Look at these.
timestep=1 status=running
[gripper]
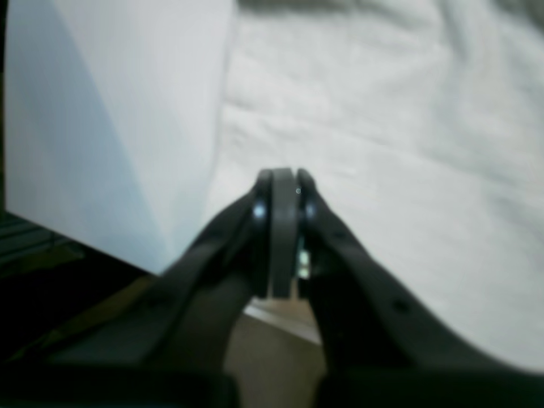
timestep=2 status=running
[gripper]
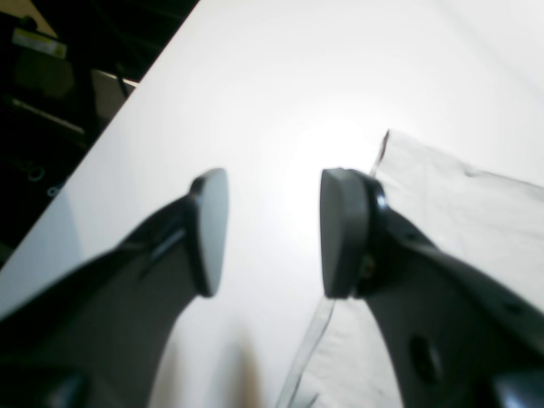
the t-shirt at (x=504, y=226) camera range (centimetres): 24
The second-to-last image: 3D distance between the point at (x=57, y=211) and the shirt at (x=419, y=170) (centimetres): 27
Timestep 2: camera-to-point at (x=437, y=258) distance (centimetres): 7
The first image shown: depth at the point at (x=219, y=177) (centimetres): 19
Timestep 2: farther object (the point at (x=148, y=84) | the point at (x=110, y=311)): point at (x=148, y=84)
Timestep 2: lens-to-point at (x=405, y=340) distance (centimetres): 8
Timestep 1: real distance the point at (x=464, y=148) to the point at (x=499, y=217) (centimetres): 4
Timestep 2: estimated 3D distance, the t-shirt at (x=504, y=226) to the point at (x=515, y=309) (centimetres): 23
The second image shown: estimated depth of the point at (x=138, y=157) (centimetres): 27
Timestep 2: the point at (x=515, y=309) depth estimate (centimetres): 5
